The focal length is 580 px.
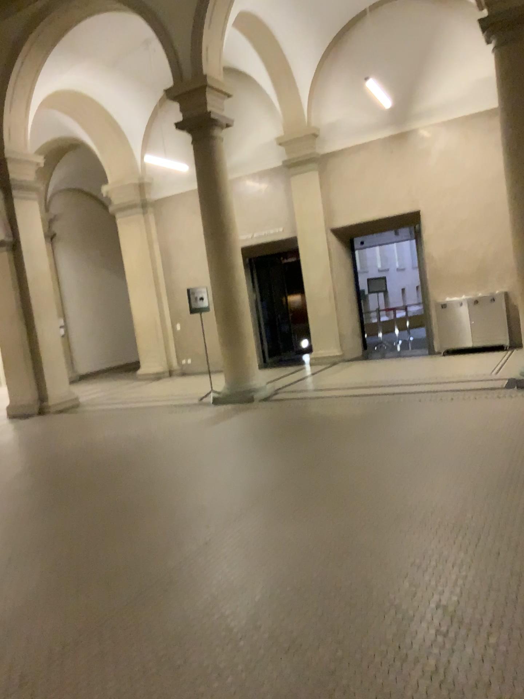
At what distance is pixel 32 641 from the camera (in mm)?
2701

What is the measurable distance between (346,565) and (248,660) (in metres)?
0.85

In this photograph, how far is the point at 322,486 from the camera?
4281mm

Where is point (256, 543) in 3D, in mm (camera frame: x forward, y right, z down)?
(3430, -25, 1183)

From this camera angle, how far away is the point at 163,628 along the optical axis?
266 cm

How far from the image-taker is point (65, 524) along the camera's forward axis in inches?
166

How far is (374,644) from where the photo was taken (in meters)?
2.32

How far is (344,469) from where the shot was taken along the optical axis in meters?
4.58

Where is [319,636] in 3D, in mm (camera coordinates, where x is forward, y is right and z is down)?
(2430, 244, 1224)

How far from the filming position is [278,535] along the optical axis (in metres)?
3.51

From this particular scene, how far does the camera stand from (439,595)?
2.62m

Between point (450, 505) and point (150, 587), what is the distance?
6.07ft

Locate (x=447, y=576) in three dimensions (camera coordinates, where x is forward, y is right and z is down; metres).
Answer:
(2.78, 0.89, 1.11)

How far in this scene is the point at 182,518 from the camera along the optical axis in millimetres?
3988
